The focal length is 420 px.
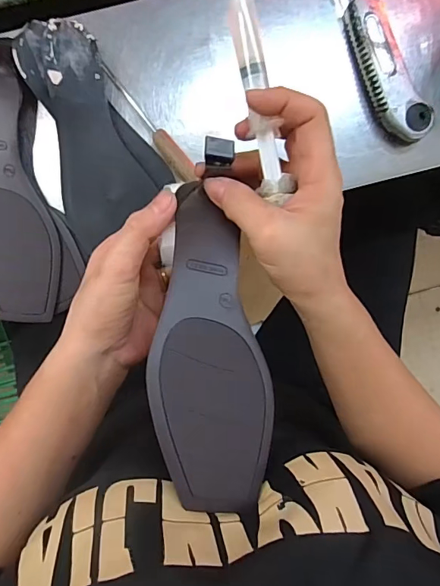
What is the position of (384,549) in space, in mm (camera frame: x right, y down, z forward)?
(84, 132, 209)

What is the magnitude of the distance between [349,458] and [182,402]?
0.384ft

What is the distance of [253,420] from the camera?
261 mm

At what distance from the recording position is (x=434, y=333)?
1.25m

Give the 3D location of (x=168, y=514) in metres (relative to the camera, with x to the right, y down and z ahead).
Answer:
(-0.029, 0.124, 0.225)

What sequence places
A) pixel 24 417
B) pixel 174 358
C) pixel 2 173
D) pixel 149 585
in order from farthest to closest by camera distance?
pixel 2 173 > pixel 24 417 > pixel 174 358 > pixel 149 585

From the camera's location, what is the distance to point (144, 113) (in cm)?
38.1

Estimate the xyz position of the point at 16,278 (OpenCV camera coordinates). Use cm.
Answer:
(-18.0, -1.2, 37.1)

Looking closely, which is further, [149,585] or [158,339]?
[158,339]

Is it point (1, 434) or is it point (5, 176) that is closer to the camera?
point (1, 434)

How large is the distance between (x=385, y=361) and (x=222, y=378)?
0.13m

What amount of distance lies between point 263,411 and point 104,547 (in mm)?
119

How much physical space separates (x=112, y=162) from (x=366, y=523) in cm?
32.8

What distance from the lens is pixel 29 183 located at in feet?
1.21

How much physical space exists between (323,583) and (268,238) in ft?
0.63

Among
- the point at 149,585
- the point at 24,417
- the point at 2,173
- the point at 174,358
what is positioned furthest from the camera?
the point at 2,173

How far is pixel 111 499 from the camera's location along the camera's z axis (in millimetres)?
228

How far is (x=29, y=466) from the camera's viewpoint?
28.4cm

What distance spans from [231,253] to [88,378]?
0.421ft

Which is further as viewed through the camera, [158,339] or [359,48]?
[359,48]

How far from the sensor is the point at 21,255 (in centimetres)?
37.0

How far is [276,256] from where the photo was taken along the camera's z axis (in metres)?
0.28

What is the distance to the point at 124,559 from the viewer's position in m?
0.19
